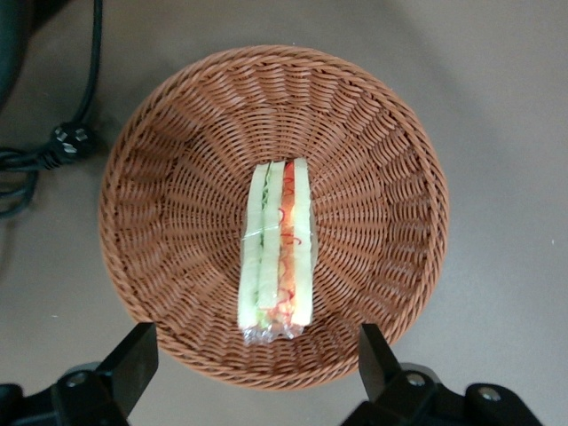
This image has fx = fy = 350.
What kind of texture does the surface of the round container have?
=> It has a woven wicker texture with strands running out from the center.
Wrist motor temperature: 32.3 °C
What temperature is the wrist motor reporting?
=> 32.3 °C
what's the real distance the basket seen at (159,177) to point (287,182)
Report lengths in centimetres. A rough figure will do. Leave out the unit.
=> 12
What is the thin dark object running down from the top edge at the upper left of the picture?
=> A black cable
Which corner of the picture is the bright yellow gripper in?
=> The gripper is black, at the bottom
